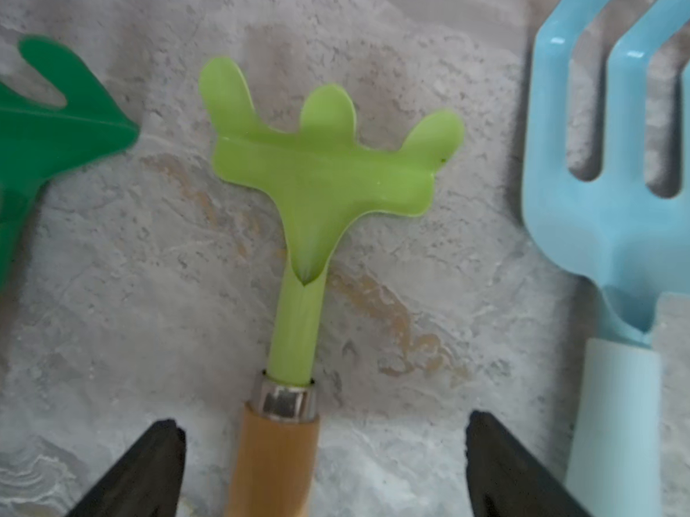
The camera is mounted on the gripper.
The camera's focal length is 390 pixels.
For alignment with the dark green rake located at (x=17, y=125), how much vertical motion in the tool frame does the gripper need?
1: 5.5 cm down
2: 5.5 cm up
2
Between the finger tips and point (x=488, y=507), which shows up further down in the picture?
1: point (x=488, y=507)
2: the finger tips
1
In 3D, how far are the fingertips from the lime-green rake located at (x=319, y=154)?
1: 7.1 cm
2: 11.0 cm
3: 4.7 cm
1
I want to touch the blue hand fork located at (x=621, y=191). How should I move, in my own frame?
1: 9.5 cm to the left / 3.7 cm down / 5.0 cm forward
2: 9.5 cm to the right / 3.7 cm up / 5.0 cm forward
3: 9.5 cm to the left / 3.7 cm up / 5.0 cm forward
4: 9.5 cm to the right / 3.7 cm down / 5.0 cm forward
2
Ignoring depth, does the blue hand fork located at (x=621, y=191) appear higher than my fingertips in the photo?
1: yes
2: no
1
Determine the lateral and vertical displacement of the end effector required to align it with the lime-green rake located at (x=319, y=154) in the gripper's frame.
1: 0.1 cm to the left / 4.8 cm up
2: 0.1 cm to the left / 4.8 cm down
1
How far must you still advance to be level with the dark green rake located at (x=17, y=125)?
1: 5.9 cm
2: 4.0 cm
1
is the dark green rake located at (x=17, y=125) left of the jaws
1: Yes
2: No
1
